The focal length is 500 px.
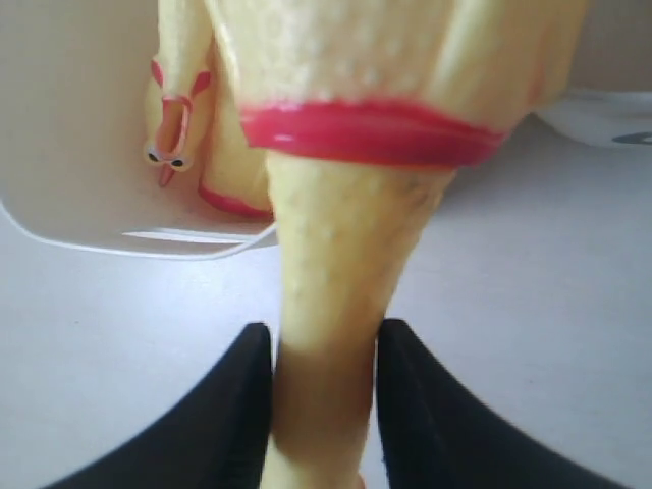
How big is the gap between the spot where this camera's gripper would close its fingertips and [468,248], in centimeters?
15.8

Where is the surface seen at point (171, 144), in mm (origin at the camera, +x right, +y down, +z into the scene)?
(-76, -39, 249)

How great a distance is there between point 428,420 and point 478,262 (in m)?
0.19

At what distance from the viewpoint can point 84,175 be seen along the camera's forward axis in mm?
231

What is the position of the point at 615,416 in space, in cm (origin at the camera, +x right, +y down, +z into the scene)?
(13.0, 8.6, 22.6)

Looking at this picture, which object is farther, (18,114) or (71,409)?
(71,409)

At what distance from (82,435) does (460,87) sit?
1.433 ft

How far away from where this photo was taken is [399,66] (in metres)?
0.08

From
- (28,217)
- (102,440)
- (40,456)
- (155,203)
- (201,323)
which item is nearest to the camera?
(28,217)

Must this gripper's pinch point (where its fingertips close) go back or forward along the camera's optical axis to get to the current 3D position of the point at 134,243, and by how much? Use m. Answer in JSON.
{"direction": "forward", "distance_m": 0.068}

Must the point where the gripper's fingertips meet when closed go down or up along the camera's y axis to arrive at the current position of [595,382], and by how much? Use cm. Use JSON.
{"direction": "down", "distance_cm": 4.1}

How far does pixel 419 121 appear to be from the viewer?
0.08m

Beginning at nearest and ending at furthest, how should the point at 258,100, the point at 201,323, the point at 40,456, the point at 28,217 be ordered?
the point at 258,100
the point at 28,217
the point at 201,323
the point at 40,456

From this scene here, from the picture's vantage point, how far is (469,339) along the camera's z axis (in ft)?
0.85

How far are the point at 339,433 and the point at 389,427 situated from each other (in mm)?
12

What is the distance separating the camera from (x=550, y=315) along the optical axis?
24.0 cm

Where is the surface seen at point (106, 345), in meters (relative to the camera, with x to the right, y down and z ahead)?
(-0.170, 0.096, 0.394)

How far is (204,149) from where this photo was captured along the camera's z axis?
26.3cm

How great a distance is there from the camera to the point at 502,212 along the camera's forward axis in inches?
9.87

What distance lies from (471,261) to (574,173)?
63mm

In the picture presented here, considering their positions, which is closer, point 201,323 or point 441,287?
point 441,287

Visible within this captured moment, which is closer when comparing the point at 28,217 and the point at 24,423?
the point at 28,217

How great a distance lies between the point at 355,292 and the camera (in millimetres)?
96

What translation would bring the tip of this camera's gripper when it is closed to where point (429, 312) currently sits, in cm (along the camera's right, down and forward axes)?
(5.6, 1.6, 14.8)

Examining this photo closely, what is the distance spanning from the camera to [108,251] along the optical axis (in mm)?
175

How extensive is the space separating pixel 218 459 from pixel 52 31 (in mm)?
229

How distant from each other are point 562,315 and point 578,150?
77 millimetres
